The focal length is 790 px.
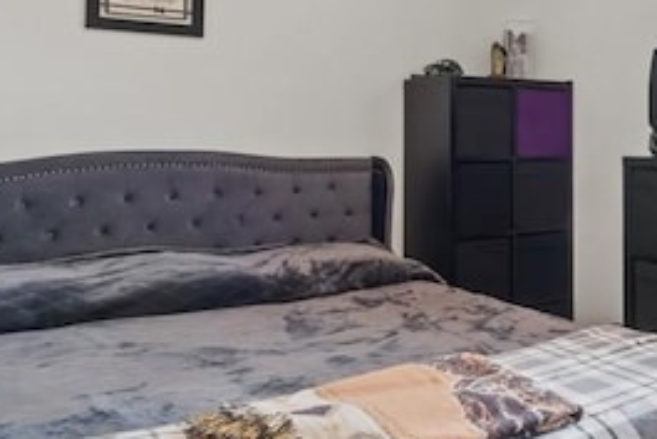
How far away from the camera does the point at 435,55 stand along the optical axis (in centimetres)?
415

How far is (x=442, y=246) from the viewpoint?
3.76m

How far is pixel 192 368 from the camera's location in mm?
2191

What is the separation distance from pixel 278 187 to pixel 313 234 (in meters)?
0.28

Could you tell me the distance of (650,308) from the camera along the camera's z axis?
3.14 metres

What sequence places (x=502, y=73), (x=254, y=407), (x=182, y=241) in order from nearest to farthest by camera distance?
(x=254, y=407) → (x=182, y=241) → (x=502, y=73)

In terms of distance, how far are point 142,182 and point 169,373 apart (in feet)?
4.68

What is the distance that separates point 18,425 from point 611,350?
53.4 inches

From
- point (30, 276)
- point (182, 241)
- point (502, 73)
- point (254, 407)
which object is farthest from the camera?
point (502, 73)

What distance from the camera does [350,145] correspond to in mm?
3935

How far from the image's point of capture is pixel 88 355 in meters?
2.37

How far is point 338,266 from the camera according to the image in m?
3.15

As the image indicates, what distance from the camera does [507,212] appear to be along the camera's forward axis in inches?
150

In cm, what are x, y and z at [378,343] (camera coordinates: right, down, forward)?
(16, 36, 234)

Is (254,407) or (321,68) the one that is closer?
(254,407)

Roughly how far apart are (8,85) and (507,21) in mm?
2500

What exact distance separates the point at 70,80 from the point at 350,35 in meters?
1.29

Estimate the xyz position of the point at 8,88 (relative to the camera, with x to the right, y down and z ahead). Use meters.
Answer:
(-1.19, -0.51, 3.28)

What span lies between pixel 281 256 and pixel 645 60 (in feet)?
6.51

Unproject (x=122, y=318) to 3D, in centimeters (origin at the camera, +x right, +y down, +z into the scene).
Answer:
(-66, 32, 284)

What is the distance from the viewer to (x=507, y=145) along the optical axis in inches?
149

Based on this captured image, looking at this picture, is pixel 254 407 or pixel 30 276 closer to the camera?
pixel 254 407

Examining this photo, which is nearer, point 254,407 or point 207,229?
point 254,407
